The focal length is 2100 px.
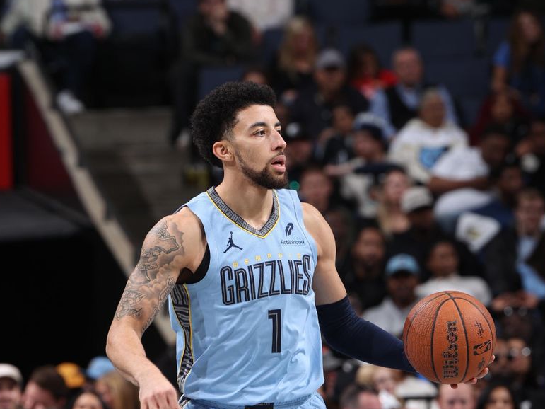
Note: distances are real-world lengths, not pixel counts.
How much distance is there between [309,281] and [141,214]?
1143 cm

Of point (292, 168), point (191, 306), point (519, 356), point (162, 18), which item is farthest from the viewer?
point (162, 18)

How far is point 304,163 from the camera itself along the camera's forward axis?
1723cm

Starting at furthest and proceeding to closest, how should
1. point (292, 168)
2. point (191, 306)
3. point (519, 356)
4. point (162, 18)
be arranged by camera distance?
1. point (162, 18)
2. point (292, 168)
3. point (519, 356)
4. point (191, 306)

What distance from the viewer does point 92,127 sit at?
20.8 m

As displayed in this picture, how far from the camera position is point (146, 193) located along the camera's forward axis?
19.5 meters

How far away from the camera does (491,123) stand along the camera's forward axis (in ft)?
59.7

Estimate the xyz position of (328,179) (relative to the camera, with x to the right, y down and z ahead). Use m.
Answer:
(0.45, -0.20, 16.89)

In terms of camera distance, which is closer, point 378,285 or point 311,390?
point 311,390

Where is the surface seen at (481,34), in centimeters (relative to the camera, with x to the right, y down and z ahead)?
(221, -180, 2222)

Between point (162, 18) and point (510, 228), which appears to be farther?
point (162, 18)

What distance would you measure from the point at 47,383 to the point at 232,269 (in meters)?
7.18

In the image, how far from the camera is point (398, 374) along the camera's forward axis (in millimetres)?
14609

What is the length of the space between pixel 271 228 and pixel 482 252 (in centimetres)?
869

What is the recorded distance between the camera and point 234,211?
7766 millimetres

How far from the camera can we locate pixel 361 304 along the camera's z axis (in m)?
15.3

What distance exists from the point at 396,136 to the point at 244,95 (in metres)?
10.8

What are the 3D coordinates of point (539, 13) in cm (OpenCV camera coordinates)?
(301, -215, 2364)

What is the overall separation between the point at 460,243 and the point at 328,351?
1.94m

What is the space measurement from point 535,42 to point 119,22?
4861 millimetres

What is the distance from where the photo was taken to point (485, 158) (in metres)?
17.7

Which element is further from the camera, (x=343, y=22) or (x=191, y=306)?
(x=343, y=22)

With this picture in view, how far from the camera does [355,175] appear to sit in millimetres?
17563
